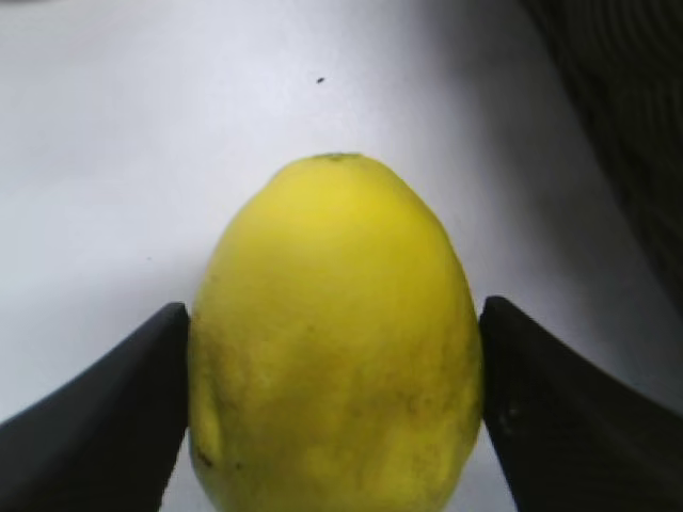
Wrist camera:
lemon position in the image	x=336, y=342
